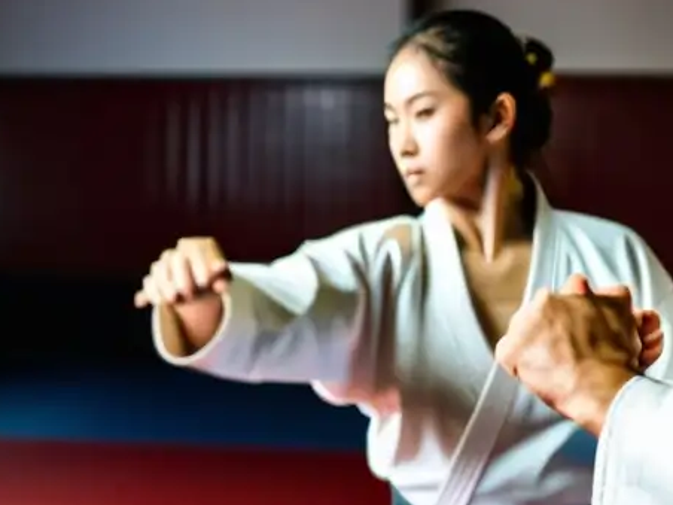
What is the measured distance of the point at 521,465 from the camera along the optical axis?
2.00m

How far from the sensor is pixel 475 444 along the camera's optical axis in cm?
200

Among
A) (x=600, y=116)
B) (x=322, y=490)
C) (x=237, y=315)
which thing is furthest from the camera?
(x=600, y=116)

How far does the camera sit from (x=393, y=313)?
2114 millimetres

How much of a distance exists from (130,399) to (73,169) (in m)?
1.99

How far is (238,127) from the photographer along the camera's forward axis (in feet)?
29.5

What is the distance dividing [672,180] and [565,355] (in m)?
7.78

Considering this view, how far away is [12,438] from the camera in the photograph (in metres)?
6.73

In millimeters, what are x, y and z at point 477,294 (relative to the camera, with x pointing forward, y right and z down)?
(2144, 202, 60)

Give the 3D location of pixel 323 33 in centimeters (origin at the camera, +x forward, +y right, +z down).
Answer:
(885, -7, -129)

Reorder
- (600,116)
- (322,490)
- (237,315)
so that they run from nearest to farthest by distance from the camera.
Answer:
(237,315)
(322,490)
(600,116)

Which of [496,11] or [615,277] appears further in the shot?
[496,11]

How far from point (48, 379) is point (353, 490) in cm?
306

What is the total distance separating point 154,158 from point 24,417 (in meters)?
2.35

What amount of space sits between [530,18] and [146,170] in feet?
8.12

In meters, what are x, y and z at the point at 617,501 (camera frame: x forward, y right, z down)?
(0.98, 0.19, 0.16)

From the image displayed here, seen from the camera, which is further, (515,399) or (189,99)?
(189,99)

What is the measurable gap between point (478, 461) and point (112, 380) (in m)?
6.49

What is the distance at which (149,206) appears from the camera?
911cm

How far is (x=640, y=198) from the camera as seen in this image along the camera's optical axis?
8638mm

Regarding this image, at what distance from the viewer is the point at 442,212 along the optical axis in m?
2.19

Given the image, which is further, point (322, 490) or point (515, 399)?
point (322, 490)

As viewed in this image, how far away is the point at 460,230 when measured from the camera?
7.21 ft
